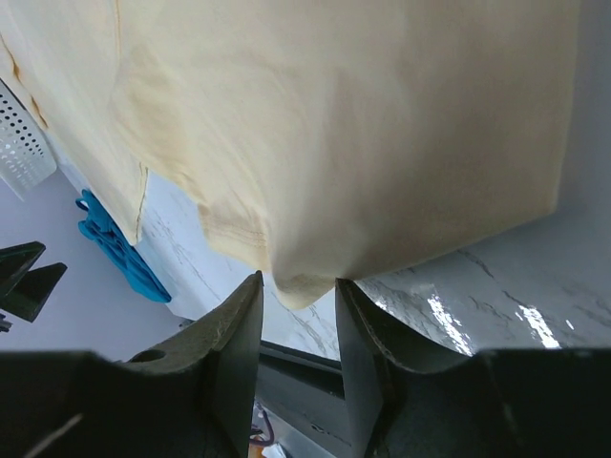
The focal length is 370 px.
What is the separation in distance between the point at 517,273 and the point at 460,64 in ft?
0.170

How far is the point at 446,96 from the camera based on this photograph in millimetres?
76

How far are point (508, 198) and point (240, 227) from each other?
0.135 metres

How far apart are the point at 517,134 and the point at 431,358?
45mm

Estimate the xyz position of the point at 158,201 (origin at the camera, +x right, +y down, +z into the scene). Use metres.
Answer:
(-0.121, -0.023, 0.310)

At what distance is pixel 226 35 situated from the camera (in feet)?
0.376

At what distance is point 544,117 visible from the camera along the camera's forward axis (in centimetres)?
6.5

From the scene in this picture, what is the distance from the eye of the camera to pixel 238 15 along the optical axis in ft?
0.347

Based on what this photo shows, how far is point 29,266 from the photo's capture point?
403mm

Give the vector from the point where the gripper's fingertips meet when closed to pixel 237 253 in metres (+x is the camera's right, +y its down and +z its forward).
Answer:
(-0.034, -0.008, 0.053)

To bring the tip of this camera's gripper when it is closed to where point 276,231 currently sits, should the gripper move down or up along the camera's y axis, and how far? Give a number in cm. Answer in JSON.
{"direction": "up", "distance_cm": 2.0}

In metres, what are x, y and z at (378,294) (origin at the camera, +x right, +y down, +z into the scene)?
(0.029, 0.025, 0.144)

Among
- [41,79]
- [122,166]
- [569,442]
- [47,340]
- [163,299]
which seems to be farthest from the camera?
[47,340]

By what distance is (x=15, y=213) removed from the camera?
29.24 inches

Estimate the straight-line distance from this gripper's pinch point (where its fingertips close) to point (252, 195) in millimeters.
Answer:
45

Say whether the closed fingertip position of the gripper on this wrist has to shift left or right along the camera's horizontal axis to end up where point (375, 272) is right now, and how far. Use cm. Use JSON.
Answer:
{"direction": "right", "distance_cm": 2.7}

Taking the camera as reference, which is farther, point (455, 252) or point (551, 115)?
point (455, 252)

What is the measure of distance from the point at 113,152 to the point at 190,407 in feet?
1.042

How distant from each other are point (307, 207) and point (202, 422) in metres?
0.085

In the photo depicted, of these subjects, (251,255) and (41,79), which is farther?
(41,79)

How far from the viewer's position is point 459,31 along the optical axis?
0.067 metres

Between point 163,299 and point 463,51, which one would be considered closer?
point 463,51

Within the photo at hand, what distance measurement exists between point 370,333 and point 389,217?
1.42 inches

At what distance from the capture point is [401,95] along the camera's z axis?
0.273ft

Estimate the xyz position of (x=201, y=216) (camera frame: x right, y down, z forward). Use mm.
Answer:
(-60, -8, 219)

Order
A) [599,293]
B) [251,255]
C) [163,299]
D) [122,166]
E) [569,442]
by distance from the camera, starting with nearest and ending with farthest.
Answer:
1. [569,442]
2. [599,293]
3. [251,255]
4. [122,166]
5. [163,299]

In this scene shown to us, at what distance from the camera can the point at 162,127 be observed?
0.190 m
